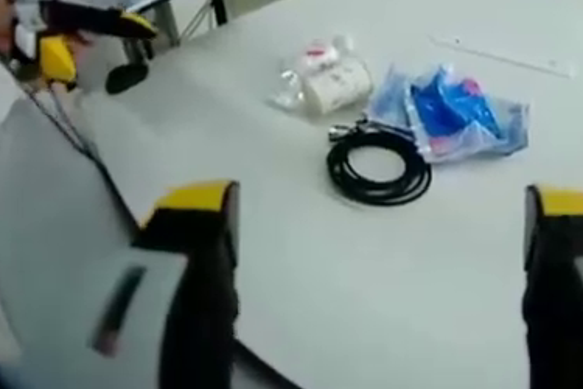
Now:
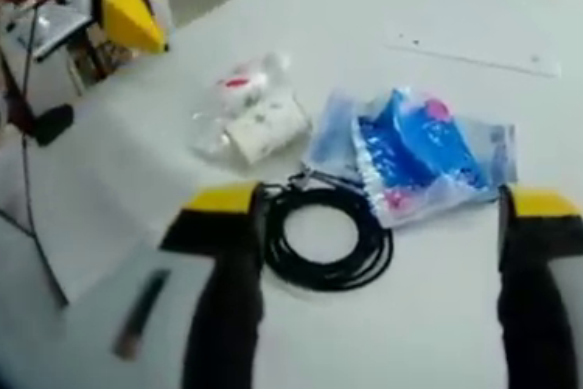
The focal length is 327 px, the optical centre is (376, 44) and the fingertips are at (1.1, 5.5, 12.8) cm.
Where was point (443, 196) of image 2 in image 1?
[472, 142]
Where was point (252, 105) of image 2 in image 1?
[328, 69]
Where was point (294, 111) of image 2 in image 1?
[363, 76]
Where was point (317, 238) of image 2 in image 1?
[373, 166]
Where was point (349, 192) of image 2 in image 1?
[399, 137]
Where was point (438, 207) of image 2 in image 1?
[468, 150]
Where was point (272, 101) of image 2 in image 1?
[345, 67]
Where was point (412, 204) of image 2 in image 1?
[449, 146]
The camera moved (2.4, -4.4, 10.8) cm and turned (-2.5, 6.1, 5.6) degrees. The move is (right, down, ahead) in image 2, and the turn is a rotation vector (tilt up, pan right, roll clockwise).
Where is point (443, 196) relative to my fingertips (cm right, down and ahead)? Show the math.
Match in image 1: (472, 142)
Lens distortion: too large to triangulate
Depth ≈ 24.5 cm
Right of the camera ≈ 5.6 cm
Down from the camera ≈ 12.6 cm
From the fingertips = (right, down, depth) - fingertips = (5.6, 12.6, 24.5) - (1.1, 5.5, 12.8) = (4.5, 7.1, 11.7) cm
Is that point where the fingertips would close? no
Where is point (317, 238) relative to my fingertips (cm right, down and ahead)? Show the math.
Match in image 1: (373, 166)
Lens distortion: too large to triangulate
Depth ≈ 24.8 cm
Right of the camera ≈ -5.1 cm
Down from the camera ≈ 17.1 cm
From the fingertips = (right, down, depth) - fingertips = (-5.1, 17.1, 24.8) - (1.1, 5.5, 12.8) = (-6.2, 11.6, 12.0) cm
Is that point where the fingertips would close? no
